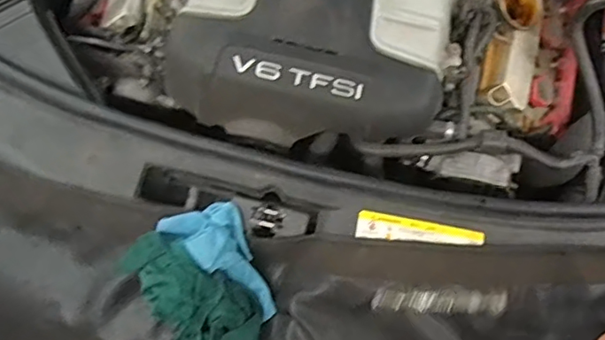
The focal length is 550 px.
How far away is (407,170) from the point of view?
72.9 cm

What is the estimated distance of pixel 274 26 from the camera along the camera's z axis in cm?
64.6

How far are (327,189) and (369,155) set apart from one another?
3.43 inches

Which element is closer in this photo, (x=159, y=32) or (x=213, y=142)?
(x=213, y=142)

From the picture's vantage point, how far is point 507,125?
0.743 metres

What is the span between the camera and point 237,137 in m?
0.687

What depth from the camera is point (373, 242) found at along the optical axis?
61.1 cm

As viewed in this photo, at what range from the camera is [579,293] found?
0.604 metres

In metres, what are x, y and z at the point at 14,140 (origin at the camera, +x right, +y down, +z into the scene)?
(-0.330, -0.035, 0.662)

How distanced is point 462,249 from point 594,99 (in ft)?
0.857

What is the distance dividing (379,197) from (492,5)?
11.83 inches

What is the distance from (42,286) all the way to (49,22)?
1.013ft

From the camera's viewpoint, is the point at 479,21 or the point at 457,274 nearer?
the point at 457,274

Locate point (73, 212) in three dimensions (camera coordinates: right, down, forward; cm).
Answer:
(-25.7, 4.7, 64.5)

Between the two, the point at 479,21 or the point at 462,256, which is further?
the point at 479,21

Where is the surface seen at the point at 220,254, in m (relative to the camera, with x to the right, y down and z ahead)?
(-0.087, 0.090, 0.599)

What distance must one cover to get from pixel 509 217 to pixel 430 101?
0.157 m

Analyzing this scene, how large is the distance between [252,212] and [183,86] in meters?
0.183

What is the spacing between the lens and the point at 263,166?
621 mm

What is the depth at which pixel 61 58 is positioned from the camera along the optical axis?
65.9cm

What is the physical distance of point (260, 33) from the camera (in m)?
0.645
